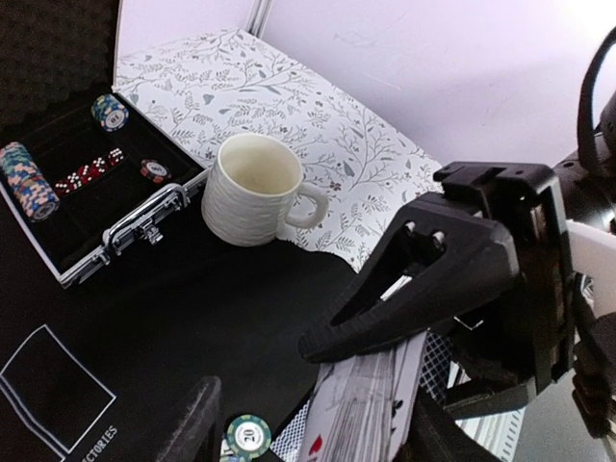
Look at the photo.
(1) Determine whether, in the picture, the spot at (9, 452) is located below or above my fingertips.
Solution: Below
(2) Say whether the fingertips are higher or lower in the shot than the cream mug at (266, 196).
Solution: Lower
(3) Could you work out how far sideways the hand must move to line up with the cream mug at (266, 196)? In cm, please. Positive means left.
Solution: 3.7
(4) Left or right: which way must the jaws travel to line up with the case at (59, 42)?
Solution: left
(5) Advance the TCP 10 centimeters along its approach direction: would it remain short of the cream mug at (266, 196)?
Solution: Yes
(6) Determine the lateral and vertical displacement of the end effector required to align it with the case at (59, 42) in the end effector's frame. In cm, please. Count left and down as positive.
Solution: (27.6, -16.3)
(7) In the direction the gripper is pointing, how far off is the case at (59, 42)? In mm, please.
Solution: 254
